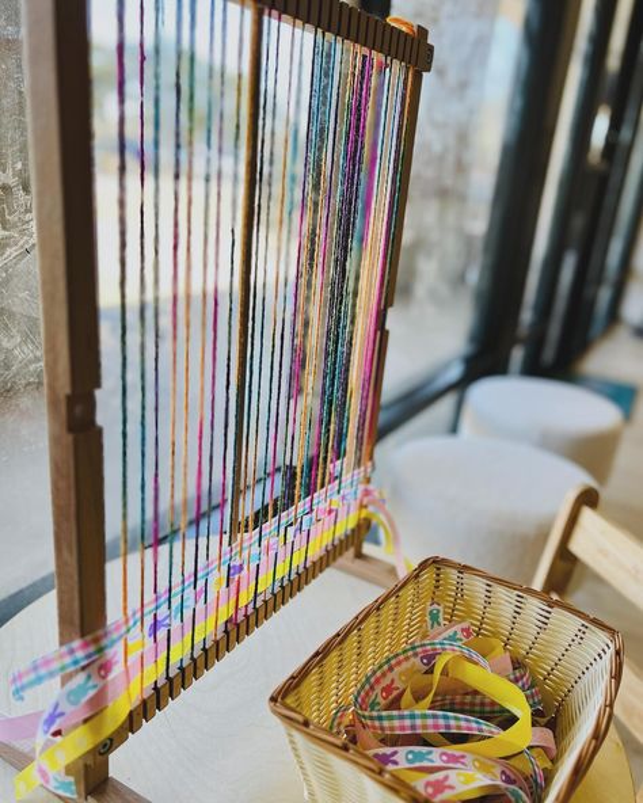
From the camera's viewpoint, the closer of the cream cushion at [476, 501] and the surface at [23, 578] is the surface at [23, 578].
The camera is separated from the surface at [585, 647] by 1.27 metres.
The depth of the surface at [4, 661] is 1.35 metres.
